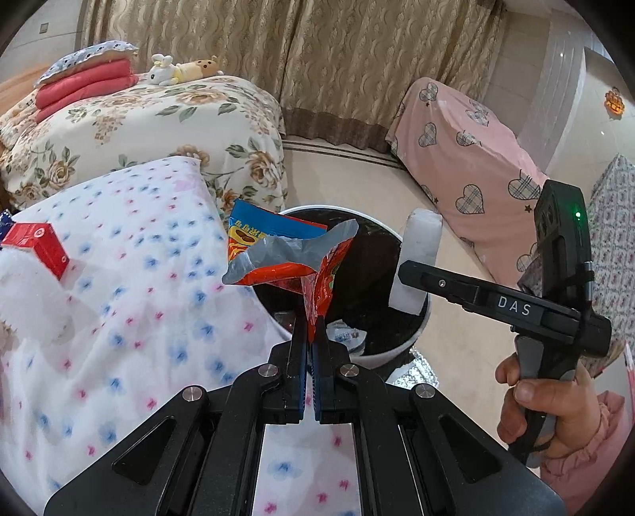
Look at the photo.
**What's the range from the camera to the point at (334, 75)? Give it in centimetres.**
142.3 centimetres

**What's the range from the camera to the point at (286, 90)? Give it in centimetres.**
146.5 centimetres

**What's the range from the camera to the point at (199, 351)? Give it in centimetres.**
13.9 centimetres

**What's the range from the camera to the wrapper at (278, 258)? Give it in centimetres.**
10.1 centimetres

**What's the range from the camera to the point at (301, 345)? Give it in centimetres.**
9.4 centimetres

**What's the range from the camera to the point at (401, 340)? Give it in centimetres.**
21.1 centimetres

